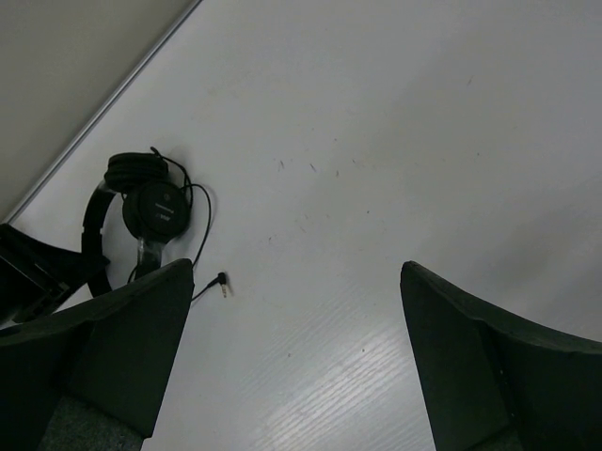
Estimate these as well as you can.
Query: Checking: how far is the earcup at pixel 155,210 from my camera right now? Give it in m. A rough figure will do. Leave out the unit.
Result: 0.39
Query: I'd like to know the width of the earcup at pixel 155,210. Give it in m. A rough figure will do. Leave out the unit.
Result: 0.07
